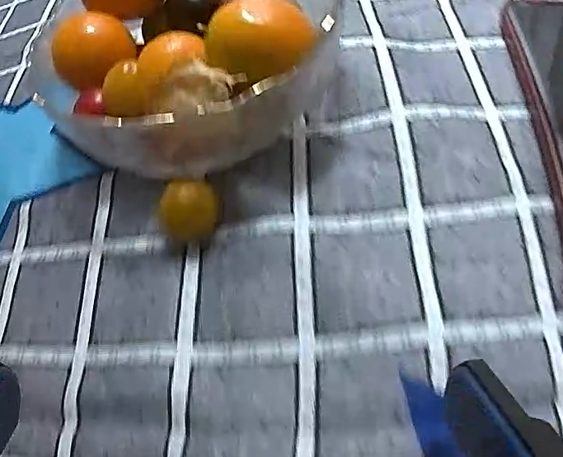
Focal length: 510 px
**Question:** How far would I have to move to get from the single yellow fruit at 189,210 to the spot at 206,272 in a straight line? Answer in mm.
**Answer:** 22 mm

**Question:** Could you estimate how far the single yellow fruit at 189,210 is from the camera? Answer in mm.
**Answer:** 165 mm

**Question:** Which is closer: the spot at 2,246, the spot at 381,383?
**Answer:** The spot at 381,383

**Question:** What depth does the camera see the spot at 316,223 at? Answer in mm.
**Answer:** 171 mm

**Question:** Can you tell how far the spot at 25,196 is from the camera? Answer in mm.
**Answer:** 202 mm

